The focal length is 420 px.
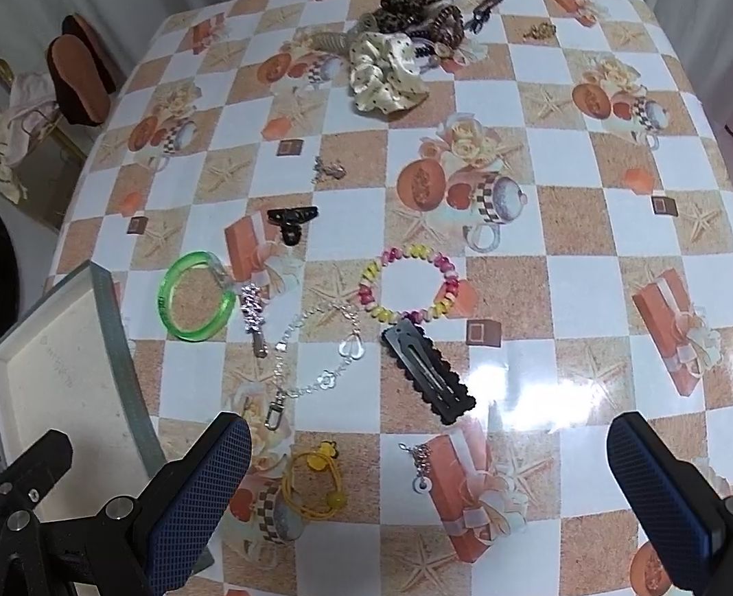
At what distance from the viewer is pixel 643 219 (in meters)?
0.30

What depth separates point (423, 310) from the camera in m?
0.31

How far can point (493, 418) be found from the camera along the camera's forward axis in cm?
27.6

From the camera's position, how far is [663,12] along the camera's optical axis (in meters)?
0.56

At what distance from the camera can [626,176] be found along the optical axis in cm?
31.4

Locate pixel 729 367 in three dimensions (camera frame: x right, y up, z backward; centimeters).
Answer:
(28.6, -5.7, -24.1)

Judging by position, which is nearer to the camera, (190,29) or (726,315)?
(726,315)

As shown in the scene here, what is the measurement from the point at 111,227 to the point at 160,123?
0.450 feet

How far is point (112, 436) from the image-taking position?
315 millimetres

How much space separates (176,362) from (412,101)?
313 mm

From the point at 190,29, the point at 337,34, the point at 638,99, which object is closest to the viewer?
the point at 638,99

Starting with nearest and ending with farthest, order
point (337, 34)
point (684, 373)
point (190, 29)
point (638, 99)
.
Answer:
point (684, 373)
point (638, 99)
point (337, 34)
point (190, 29)

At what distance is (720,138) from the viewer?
881mm

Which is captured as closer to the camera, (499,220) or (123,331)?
(499,220)

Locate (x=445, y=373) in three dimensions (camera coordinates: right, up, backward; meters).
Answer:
(0.054, -0.052, -0.285)

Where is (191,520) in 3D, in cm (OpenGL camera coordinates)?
(-4.2, -5.0, -8.1)

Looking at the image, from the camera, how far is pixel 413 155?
355 mm

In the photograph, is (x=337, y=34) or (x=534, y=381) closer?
(x=534, y=381)

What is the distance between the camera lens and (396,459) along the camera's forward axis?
0.916ft

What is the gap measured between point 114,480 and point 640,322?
18.12 inches

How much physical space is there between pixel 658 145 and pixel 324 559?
1.513ft

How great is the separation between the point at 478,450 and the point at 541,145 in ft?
0.87
